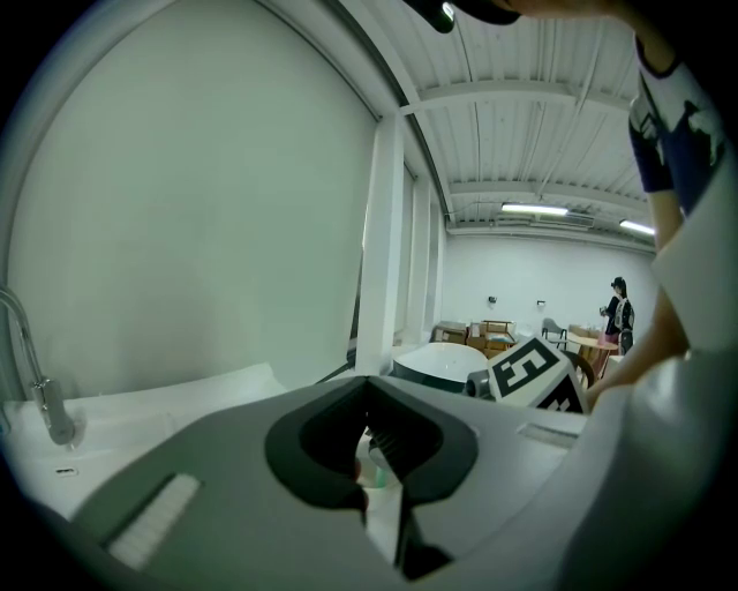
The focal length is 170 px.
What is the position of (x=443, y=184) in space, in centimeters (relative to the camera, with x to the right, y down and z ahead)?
(109.3, -165.0, 221.9)

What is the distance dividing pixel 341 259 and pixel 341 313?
13.92 inches

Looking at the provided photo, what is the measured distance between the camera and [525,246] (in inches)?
123.28

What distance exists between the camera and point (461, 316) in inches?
147.85

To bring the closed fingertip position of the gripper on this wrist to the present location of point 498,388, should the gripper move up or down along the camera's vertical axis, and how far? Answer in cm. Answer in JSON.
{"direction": "down", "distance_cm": 2.2}

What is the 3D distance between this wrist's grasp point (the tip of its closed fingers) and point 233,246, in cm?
66.6

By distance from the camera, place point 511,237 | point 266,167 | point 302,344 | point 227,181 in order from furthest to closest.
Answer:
point 511,237 > point 302,344 > point 266,167 > point 227,181

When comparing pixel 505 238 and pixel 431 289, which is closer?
pixel 431 289

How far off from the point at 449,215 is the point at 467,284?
1.608 m

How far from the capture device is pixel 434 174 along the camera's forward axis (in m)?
2.196

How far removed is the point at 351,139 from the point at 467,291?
3777 millimetres

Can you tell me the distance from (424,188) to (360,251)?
5.137 feet

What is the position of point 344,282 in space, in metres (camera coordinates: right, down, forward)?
(-0.166, -0.082, 1.117)

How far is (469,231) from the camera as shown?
346.7 cm

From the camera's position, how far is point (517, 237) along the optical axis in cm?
320.3

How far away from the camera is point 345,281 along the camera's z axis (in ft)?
3.683

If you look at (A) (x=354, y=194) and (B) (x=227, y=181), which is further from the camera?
(A) (x=354, y=194)

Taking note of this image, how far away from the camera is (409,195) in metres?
1.975

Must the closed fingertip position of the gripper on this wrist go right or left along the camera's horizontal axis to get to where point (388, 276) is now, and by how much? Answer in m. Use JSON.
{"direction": "right", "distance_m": 0.116}

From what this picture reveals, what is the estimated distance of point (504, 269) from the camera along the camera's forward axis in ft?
11.021

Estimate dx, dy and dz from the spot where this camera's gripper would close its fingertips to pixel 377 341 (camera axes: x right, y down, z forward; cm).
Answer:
(4.8, 27.9, 111.5)

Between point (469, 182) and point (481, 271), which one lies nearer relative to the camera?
point (469, 182)

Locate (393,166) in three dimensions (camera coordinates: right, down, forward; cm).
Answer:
(18.0, -96.4, 112.9)

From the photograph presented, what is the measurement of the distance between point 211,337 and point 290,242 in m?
0.495

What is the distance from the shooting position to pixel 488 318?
3507mm

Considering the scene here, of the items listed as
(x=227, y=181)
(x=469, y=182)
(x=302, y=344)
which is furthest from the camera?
(x=469, y=182)

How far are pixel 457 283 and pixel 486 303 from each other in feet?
2.647
